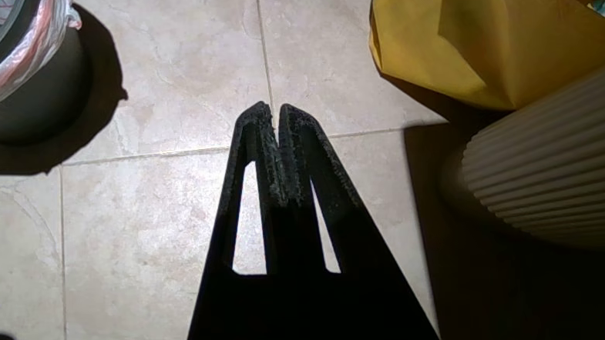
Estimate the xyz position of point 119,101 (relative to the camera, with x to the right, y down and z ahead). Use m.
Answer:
(-0.265, -0.098, 0.680)

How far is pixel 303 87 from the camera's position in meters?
0.71

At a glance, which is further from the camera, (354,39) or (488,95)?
(354,39)

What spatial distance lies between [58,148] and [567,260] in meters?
0.72

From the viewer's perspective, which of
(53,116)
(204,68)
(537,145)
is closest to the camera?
(537,145)

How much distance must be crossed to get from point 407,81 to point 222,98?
0.844ft

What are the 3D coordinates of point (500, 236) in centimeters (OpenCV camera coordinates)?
(26.3, 8.8, 71.0)

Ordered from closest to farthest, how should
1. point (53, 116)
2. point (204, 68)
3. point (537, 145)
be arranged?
point (537, 145) < point (53, 116) < point (204, 68)

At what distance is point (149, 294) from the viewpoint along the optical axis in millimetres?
639

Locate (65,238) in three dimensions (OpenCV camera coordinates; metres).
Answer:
(-0.321, 0.093, 0.639)

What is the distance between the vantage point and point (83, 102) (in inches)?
25.90

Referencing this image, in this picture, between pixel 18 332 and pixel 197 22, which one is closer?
pixel 18 332

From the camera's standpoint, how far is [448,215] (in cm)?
70.9

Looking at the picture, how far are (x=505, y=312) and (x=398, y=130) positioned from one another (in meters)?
0.28

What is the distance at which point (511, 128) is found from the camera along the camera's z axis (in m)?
0.54

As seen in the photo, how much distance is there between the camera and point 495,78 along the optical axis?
0.59 metres

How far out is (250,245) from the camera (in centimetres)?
66.2

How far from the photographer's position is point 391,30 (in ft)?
2.23

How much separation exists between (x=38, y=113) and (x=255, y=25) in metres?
0.33

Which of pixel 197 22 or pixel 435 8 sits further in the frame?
pixel 197 22

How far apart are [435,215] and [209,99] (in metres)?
0.35

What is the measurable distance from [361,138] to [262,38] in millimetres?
204

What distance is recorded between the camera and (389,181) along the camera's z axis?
0.71 metres
